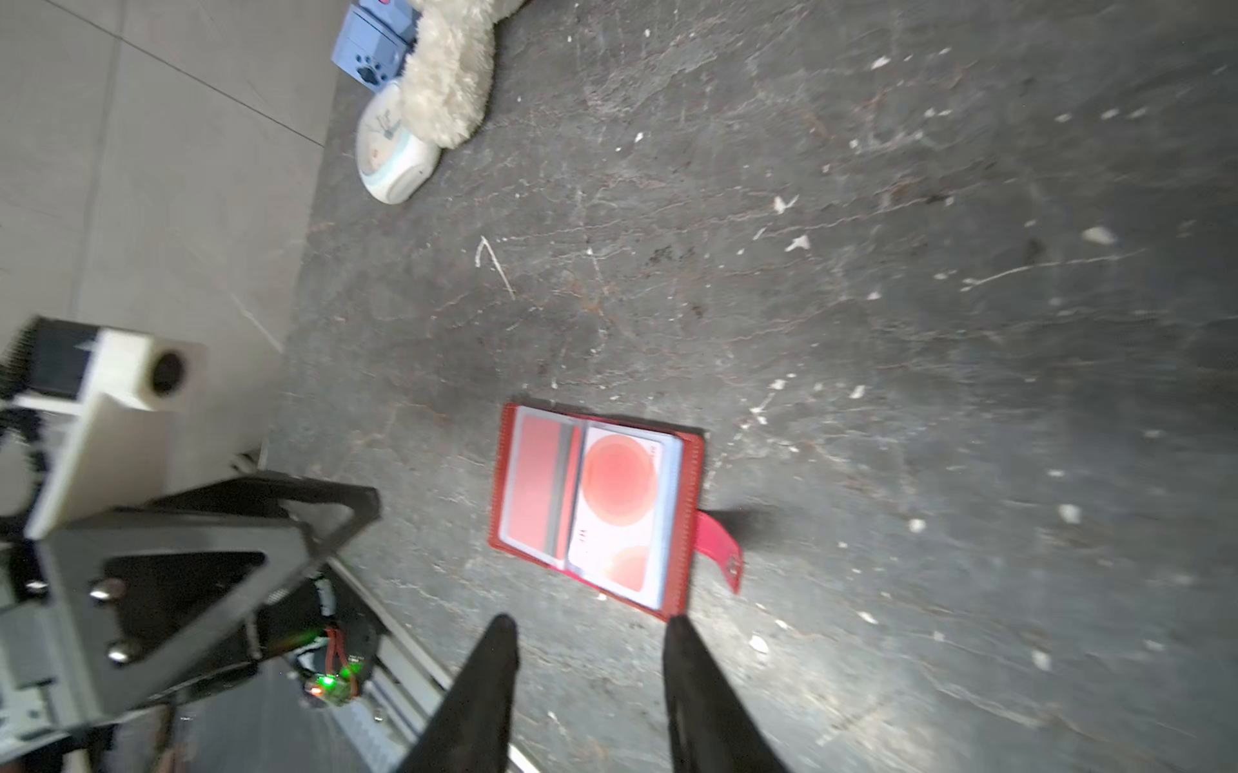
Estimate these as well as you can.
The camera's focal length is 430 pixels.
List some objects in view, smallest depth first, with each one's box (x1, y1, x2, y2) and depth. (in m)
- white plush toy: [400, 0, 524, 149], 0.343 m
- white alarm clock: [356, 79, 440, 204], 0.405 m
- blue box: [331, 0, 419, 91], 0.420 m

